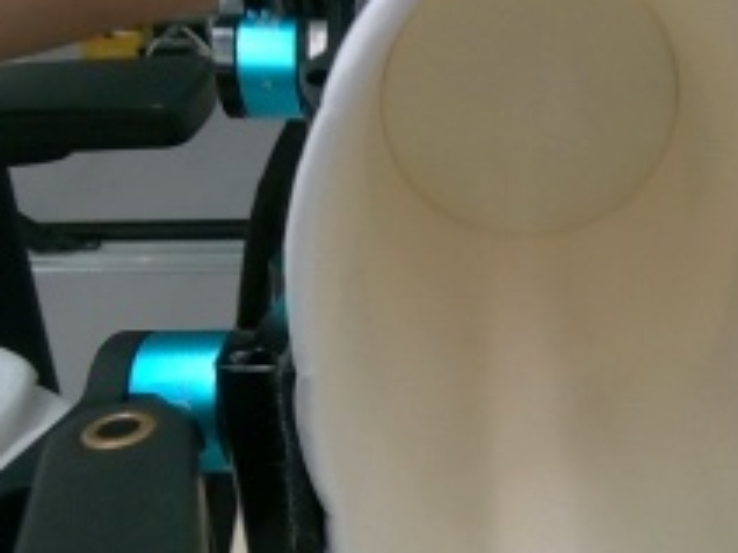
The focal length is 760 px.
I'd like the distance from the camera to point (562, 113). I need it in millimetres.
159 millimeters

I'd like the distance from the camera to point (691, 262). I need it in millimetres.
124 millimeters

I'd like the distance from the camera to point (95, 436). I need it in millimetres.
78 millimeters

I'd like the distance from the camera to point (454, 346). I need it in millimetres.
140 millimeters

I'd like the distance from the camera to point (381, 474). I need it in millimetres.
94 millimeters

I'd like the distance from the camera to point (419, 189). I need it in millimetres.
175 millimeters

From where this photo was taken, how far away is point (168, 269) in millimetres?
1560 millimeters

